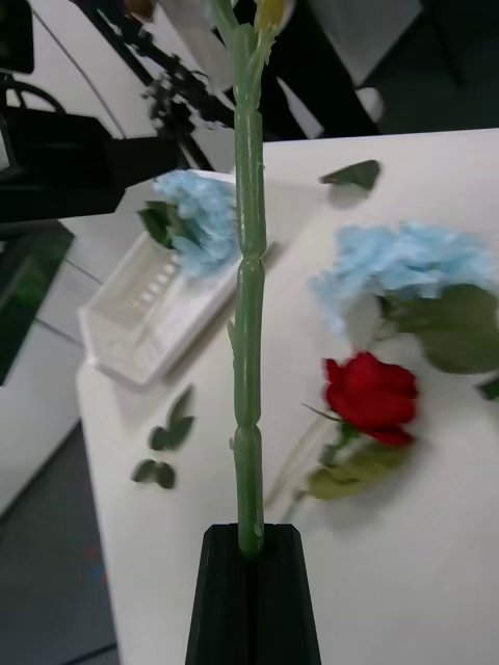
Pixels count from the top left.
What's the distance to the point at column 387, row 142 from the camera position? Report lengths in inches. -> about 23.9 in
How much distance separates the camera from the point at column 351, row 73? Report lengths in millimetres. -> about 2360 mm
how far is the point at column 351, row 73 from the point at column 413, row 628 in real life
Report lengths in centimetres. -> about 275.4 cm
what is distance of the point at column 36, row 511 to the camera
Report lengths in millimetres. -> about 2422 mm
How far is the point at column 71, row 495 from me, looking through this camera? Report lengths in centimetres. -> about 226.2 cm
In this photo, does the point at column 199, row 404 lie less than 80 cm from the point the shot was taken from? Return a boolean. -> true
